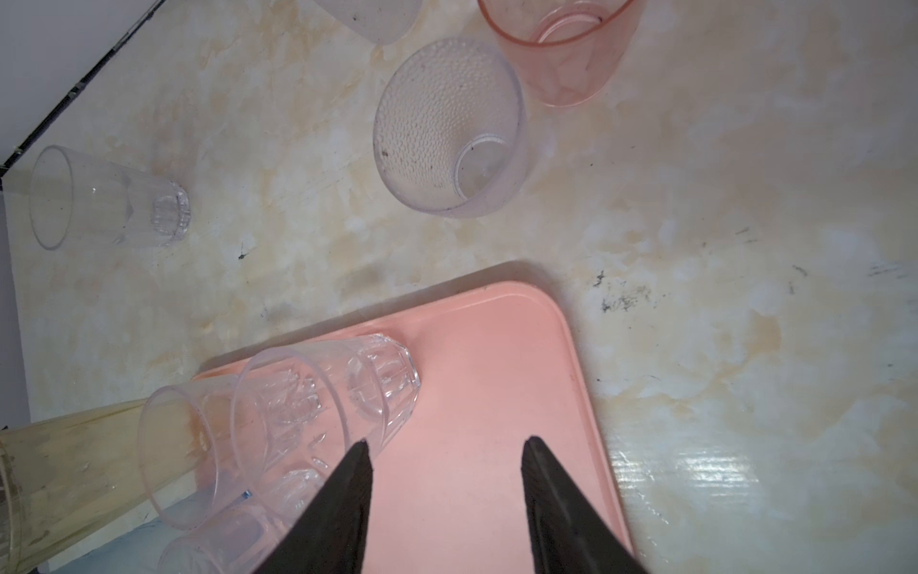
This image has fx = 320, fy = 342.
In this picture, how far from the camera is the pinkish-orange tumbler at column 540, row 27, in meters? 0.20
In this picture, how far from the camera is the pink tray at column 489, row 343, in meters? 0.21
Up or down in the image to point at the pinkish-orange tumbler at column 540, row 27? up
Would the tool's pointing direction hit within 0.03 meters of the pink tray at column 489, row 343? Return a boolean. false
In which lateral direction, left or right, does the pinkish-orange tumbler at column 540, row 27 sit relative to the gripper? right
